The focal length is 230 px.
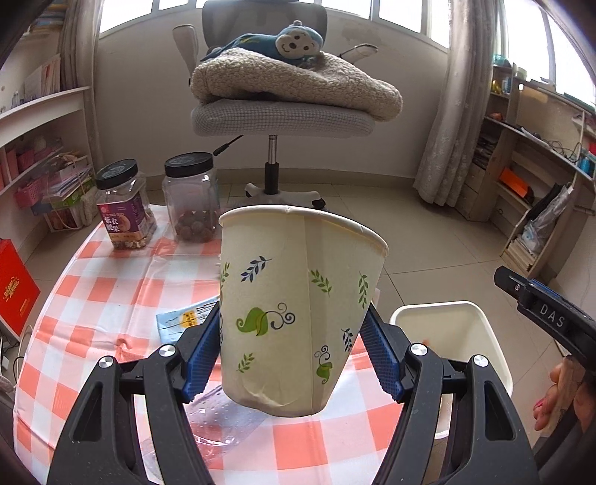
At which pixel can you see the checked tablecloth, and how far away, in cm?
[104,295], 29.6 cm

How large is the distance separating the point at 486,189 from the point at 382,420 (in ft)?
5.08

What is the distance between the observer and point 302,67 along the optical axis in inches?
19.14

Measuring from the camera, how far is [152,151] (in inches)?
40.23

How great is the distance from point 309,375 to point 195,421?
216 mm

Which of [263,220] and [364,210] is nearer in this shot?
[263,220]

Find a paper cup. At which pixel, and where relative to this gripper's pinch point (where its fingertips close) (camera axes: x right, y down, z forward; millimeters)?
(298, 310), offset (2, -13, -53)

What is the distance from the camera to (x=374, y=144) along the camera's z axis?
1.22 meters

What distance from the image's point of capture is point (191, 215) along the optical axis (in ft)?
1.30

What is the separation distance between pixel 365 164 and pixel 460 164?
61.3 cm

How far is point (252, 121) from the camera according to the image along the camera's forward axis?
1.334ft

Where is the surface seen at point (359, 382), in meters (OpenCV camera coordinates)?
(0.082, 0.167, 0.241)

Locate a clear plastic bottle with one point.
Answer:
[220,425]

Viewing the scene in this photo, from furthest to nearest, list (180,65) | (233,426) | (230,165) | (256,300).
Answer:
(230,165) → (180,65) → (233,426) → (256,300)

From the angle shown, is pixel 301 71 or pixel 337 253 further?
pixel 301 71

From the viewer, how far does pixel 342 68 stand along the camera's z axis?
0.43 m

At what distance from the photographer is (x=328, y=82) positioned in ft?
1.36

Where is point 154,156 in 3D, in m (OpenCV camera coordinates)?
(-0.778, -0.505, 1.046)

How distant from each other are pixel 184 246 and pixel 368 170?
1235mm

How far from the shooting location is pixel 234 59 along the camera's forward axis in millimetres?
358
